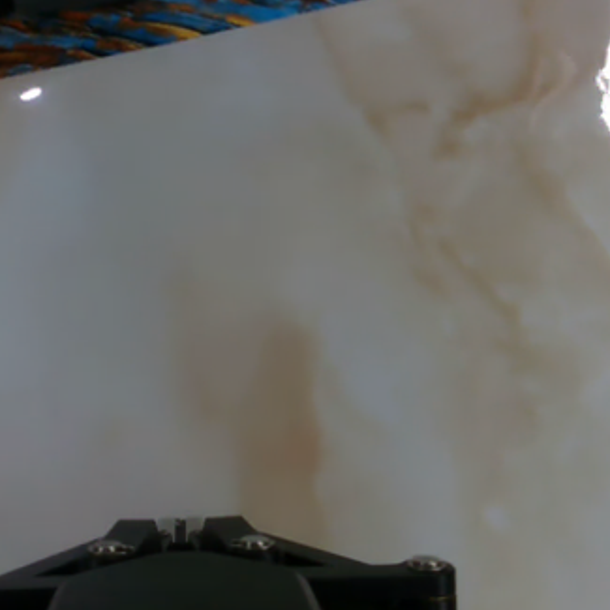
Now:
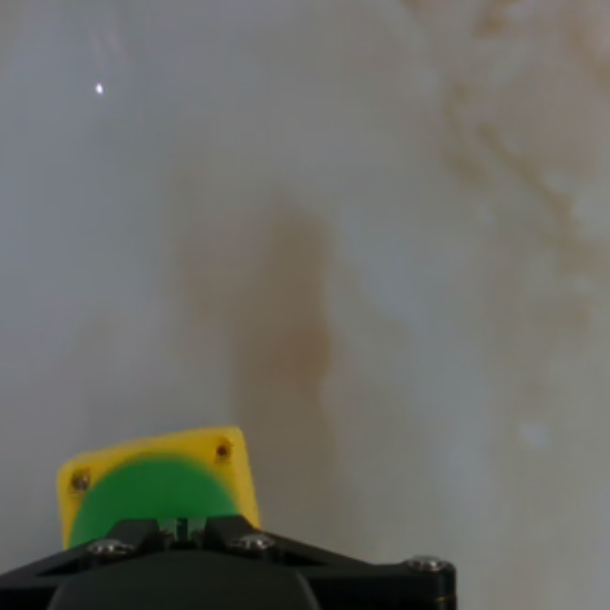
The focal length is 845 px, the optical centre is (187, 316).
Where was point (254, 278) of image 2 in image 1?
[248, 386]
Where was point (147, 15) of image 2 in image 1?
[139, 137]
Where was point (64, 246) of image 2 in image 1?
[74, 359]
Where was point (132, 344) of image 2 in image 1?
[141, 450]
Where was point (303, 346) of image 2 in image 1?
[294, 448]
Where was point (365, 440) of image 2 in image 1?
[351, 532]
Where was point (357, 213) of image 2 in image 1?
[337, 323]
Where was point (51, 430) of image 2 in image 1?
[71, 533]
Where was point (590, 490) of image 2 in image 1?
[542, 570]
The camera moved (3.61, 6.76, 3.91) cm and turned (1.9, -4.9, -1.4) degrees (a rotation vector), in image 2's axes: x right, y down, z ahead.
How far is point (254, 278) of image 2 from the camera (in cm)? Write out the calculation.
Match in image 1: (248, 386)
Lens distortion: small
With the camera's turn undone = (248, 386) rotated by (-1.9, 4.9, 1.4) degrees = (319, 418)
Shift in y = 418 − 278 = 140 px
Pixels from centre = 418 − 316 = 102 px
Depth = (focal length × move down − pixels from centre × move ahead) ÷ shift = (845 × 6.76 − 102 × 3.91) ÷ 140 = (5712.2 − 398.82) ÷ 140 = 5313.38 ÷ 140 = 38.0 cm
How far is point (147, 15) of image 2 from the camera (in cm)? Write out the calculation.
Match in image 1: (139, 137)
Lens distortion: small
With the camera's turn undone = (139, 137) rotated by (-1.9, 4.9, 1.4) degrees = (215, 166)
Shift in y = 166 − 15 = 151 px
Pixels from centre = 166 − 316 = -150 px
Depth = (focal length × move down − pixels from centre × move ahead) ÷ shift = (845 × 6.76 − (-150) × 3.91) ÷ 151 = (5712.2 − (-586.5)) ÷ 151 = 6298.7 ÷ 151 = 41.7 cm
